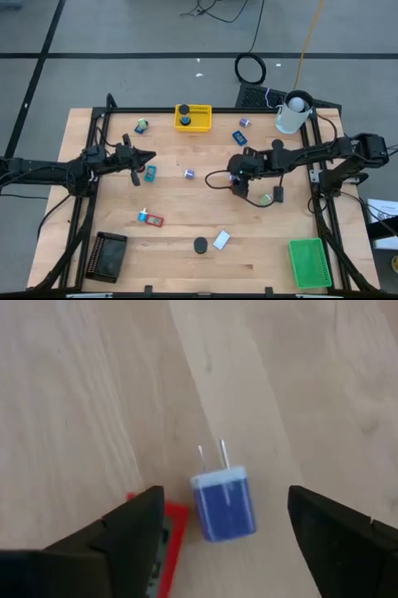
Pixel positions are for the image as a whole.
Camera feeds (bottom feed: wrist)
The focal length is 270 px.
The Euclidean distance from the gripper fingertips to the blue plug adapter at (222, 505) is 2.7 centimeters.
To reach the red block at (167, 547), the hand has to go left.
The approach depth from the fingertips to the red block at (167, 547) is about 2.1 centimeters.
